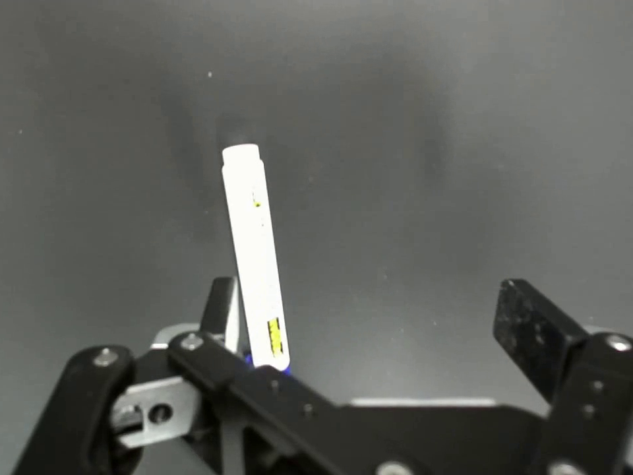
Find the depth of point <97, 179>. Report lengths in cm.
18.8 cm

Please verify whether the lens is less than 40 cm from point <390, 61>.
yes

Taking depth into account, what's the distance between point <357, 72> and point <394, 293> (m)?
0.095 m

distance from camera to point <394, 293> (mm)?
216 mm

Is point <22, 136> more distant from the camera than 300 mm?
no

